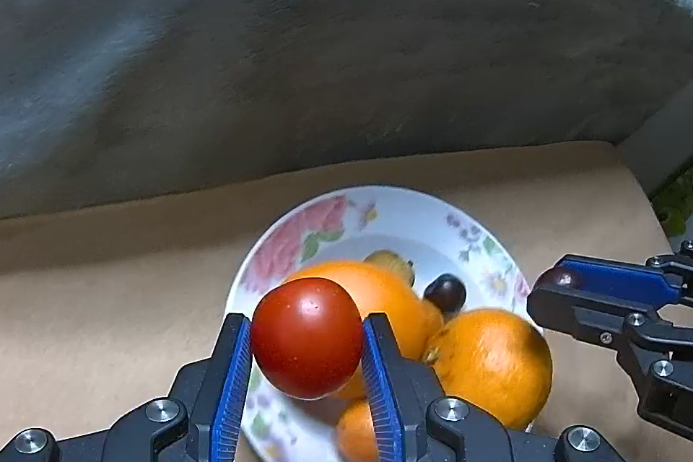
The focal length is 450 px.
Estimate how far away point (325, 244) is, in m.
0.246
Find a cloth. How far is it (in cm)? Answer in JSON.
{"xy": [108, 320], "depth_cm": 21.7}
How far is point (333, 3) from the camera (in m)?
0.163
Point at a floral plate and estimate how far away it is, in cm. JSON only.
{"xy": [349, 222], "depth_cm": 25.1}
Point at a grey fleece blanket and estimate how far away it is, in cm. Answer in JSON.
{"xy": [133, 3], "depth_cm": 13.7}
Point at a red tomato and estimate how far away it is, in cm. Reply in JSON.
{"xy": [305, 326], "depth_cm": 10.5}
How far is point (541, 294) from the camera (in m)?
0.155
